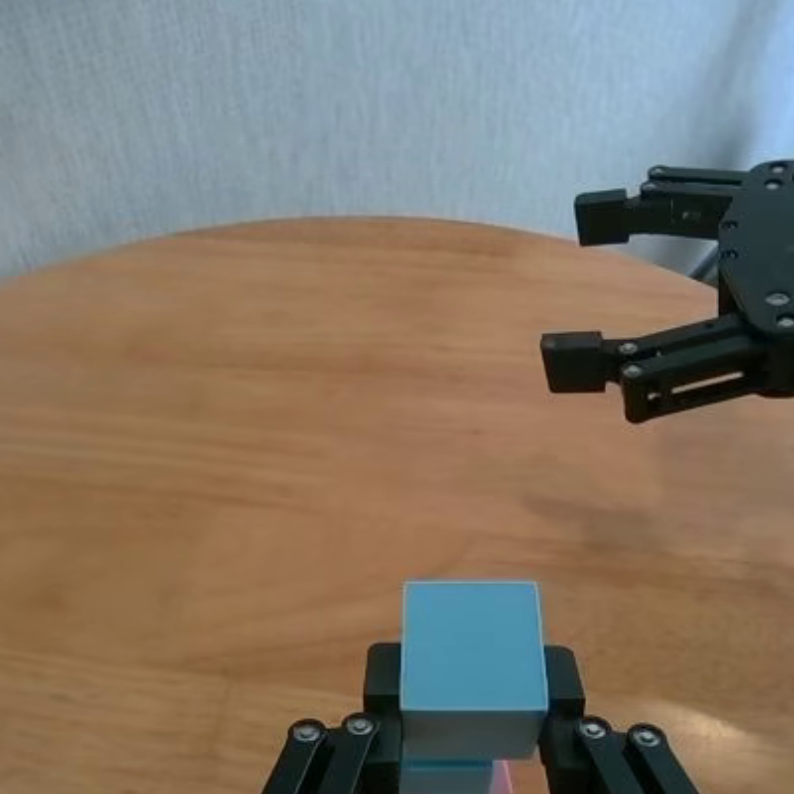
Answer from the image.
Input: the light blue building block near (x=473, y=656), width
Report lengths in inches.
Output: 1.2 inches
